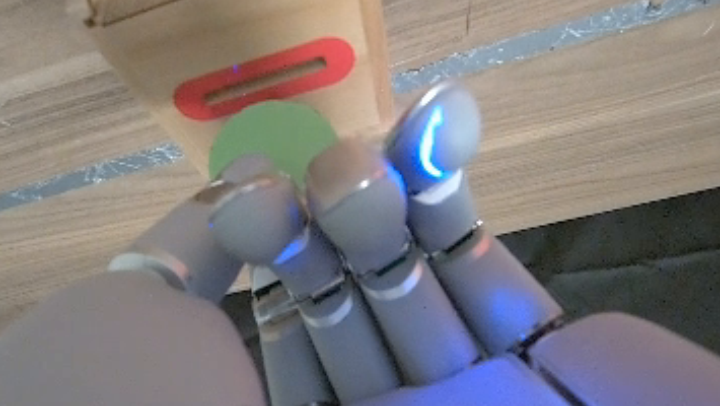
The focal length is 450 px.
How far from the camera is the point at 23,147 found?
0.285 metres

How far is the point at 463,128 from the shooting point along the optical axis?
8.6 centimetres

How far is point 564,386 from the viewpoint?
0.238 ft

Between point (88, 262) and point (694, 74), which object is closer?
point (694, 74)

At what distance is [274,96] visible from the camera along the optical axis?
174 millimetres

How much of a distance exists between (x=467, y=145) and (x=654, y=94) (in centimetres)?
35.7

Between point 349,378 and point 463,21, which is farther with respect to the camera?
point 463,21

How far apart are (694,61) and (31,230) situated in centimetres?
51.7

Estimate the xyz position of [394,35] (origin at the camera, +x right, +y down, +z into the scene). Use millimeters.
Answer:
(18, -86, 277)

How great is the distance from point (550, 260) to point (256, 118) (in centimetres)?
47.0

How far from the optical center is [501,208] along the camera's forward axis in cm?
48.2

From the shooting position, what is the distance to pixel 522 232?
540 mm

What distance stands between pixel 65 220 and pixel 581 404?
397mm

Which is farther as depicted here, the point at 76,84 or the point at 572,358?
the point at 76,84

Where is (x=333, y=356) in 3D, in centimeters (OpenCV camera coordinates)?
(-0.6, 3.2, 9.9)

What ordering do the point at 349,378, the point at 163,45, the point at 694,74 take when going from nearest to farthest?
the point at 349,378, the point at 163,45, the point at 694,74

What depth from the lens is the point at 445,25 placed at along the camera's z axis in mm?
281

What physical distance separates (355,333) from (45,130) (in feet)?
0.907

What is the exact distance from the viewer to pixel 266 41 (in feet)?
0.510

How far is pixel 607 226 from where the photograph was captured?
0.532 m

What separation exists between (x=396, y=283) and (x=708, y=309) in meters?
0.527

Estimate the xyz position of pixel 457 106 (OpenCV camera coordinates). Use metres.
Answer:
(0.017, -0.015, 0.084)

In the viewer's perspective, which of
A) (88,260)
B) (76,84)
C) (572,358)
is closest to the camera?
(572,358)
